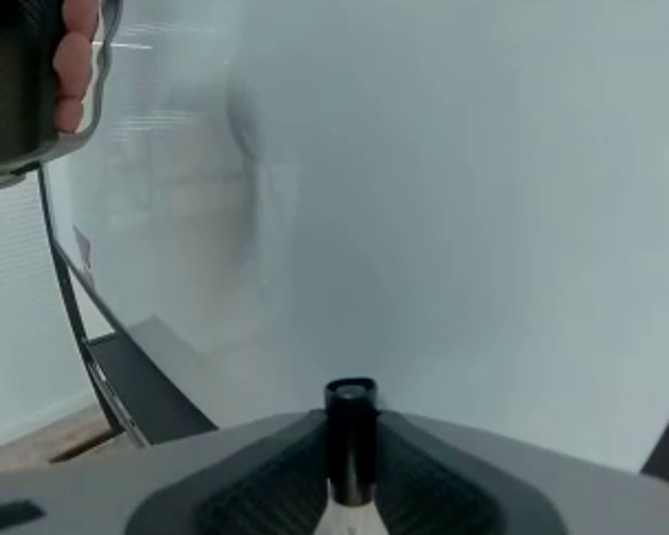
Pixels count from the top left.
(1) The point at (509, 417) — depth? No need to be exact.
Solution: 11 centimetres
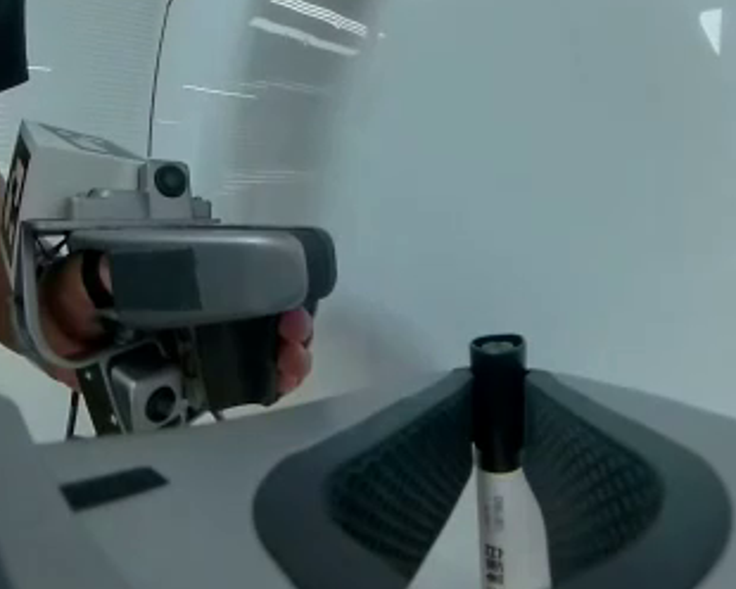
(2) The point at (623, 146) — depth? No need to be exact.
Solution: 10 centimetres
